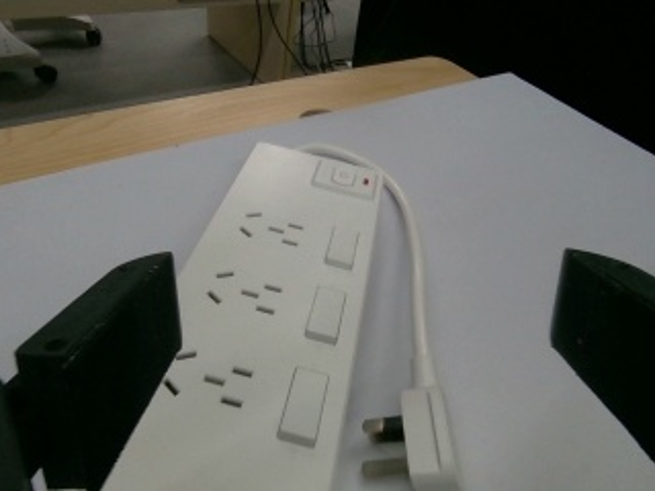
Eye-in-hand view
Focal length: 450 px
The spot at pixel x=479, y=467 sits 18.7 centimetres from the camera.
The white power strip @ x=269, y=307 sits 19.6 centimetres from the camera.
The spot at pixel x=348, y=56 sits 182.4 centimetres from the camera.
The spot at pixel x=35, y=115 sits 134.8 centimetres from the camera.
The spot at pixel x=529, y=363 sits 23.0 centimetres from the camera.
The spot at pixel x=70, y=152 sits 31.5 centimetres from the camera.
